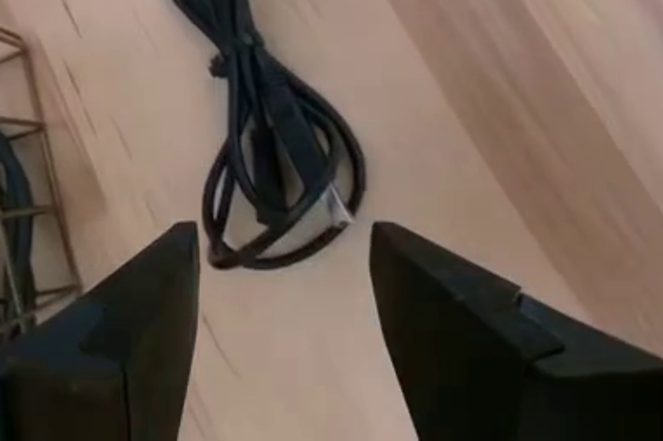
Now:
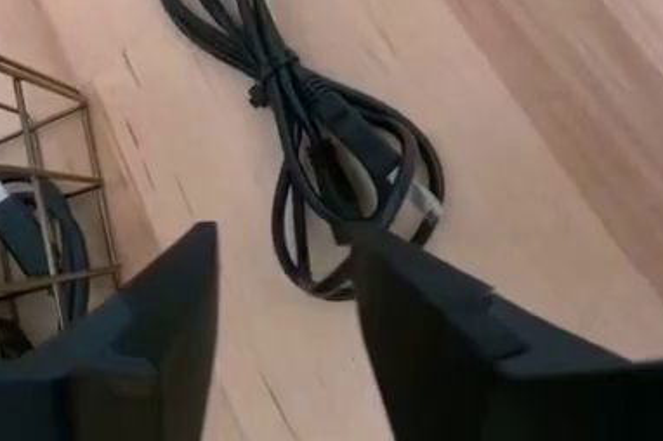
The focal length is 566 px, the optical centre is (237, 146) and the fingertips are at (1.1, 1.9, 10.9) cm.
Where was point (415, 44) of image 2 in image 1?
[336, 0]
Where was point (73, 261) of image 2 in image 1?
[17, 199]
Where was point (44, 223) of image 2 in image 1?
out of view
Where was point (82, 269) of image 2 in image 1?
[26, 207]
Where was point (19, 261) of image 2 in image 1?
out of view
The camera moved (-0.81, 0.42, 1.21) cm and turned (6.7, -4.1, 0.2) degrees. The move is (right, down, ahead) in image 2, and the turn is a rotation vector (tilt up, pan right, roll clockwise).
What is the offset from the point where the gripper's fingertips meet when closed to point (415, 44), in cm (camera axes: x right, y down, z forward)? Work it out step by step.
In image 1: (336, 0)
Lens distortion: small
Corrected for the turn = (336, 0) rotated by (-6.7, 4.1, -0.2) degrees = (375, 67)
Shift in x = 375 - 415 = -40 px
Pixels from centre = 375 - 237 = 138 px
Depth = (focal length · move right - pixels from centre · move ahead) / shift = (566 · (-0.81) - 138 · 1.21) / (-40) = (-458.46 - 166.98) / (-40) = -625.44 / (-40) = 15.6 cm
Right of the camera = (x - centre x) · depth / focal length = (415 - 237) · 15.6 / 566 = 4.9 cm
Down from the camera = (y - centre y) · depth / focal length = (44 - 146) · 15.6 / 566 = -2.8 cm
Offset = (right, down, depth) - fingertips = (4.9, -2.8, 15.6) - (1.1, 1.9, 10.9) = (3.8, -4.7, 4.7) cm
Is that point where the fingertips would close? no
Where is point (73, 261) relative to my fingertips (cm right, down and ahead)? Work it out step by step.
In image 1: (17, 199)
Lens distortion: small
Corrected for the turn = (17, 199) rotated by (-6.7, 4.1, -0.2) degrees = (59, 265)
Shift in x = 59 - 73 = -14 px
Pixels from centre = 59 - 237 = -178 px
Depth = (focal length · move right - pixels from centre · move ahead) / shift = (566 · (-0.81) - (-178) · 1.21) / (-14) = (-458.46 - (-215.38)) / (-14) = -243.08 / (-14) = 17.4 cm
Right of the camera = (x - centre x) · depth / focal length = (73 - 237) · 17.4 / 566 = -5.0 cm
Down from the camera = (y - centre y) · depth / focal length = (261 - 146) · 17.4 / 566 = 3.5 cm
Offset = (right, down, depth) - fingertips = (-5.0, 3.5, 17.4) - (1.1, 1.9, 10.9) = (-6.1, 1.6, 6.5) cm
Is that point where the fingertips would close? no
